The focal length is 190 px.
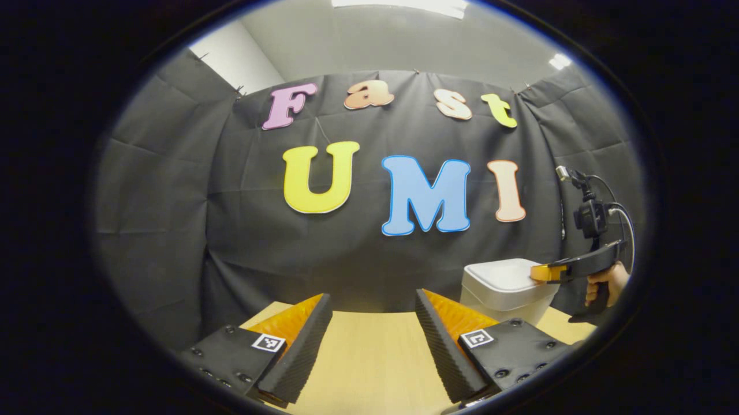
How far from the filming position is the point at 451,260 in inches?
18.04

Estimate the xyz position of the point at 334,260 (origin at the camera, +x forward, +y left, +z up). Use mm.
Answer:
(474, 91, -148)

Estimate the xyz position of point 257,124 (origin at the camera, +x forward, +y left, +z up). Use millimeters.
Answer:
(502, 397, 355)

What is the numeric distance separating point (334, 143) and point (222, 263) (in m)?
0.614

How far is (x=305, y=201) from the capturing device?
478 millimetres

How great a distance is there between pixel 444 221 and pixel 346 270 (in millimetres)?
300

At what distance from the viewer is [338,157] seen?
0.477m

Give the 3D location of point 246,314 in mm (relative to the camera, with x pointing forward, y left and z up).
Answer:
(490, 472, -457)

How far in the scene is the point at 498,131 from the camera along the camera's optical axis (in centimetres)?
45.8

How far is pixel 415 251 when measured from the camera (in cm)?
46.4

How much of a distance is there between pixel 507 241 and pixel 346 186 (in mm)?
521

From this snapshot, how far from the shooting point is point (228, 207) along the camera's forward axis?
0.492 m

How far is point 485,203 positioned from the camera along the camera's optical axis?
447 millimetres

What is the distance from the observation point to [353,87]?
1.629 feet

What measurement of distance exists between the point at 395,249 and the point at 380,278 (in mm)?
101

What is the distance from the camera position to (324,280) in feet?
1.563

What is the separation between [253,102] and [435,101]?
695 mm

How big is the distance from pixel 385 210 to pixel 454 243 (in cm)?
21.6
